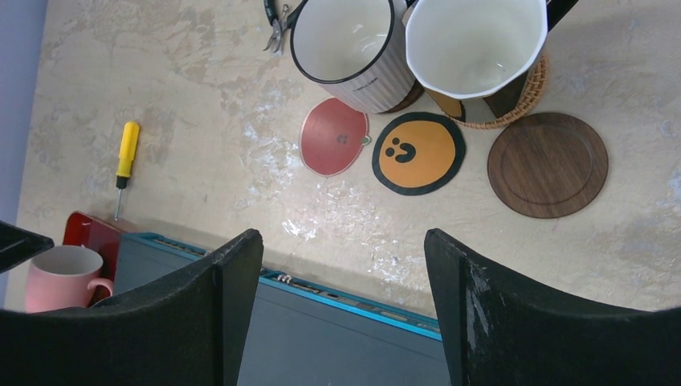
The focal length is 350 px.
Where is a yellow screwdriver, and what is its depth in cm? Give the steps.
Location: (131, 129)
Endpoints: (114, 220), (133, 121)
Span in the image = sqrt((133 - 114)**2 + (220 - 121)**2) = 101 px
Actual span ~ 15.3 cm
Distance = focal length * actual span / span in the image = 350 * 15.3 / 101 = 53.0 cm
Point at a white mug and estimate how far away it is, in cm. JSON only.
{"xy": [348, 47], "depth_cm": 31.1}
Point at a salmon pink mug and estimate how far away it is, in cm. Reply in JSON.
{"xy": [64, 269], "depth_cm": 49.3}
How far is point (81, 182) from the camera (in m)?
0.575
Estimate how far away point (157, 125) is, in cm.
50.4
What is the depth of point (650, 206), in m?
0.266
